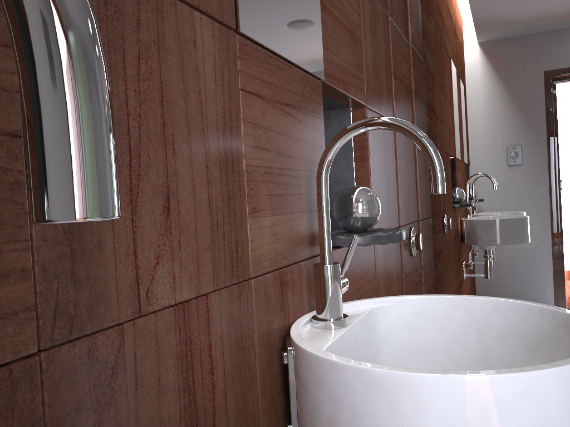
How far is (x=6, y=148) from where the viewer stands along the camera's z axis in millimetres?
335

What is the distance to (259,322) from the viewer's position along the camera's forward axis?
65 cm

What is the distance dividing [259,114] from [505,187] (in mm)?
1543

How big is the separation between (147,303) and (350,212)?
619 millimetres

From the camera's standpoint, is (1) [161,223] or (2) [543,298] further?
(2) [543,298]

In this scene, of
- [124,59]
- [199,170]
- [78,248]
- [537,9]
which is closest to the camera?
[78,248]

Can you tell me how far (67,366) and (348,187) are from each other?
753 mm

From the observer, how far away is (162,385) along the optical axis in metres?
0.47

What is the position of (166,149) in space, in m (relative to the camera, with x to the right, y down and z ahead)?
(-0.12, -0.06, 0.49)

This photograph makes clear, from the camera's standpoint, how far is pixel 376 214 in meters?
1.02

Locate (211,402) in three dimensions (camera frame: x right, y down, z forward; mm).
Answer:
(-81, 208, 544)

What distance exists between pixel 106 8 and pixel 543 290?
1923mm

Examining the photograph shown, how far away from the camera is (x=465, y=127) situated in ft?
6.51

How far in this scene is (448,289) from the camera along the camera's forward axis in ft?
6.69

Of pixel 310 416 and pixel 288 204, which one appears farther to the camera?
pixel 288 204

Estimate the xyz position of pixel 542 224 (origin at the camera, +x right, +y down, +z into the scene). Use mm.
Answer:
(983, 41, 1886)

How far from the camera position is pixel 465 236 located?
2.00 meters

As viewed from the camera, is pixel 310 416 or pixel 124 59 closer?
pixel 124 59

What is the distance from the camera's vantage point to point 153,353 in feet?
1.51

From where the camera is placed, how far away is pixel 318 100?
35.2 inches

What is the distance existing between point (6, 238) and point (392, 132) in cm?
127

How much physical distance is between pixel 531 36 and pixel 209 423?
1903mm

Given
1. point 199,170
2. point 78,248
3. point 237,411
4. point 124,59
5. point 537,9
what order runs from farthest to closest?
1. point 537,9
2. point 237,411
3. point 199,170
4. point 124,59
5. point 78,248
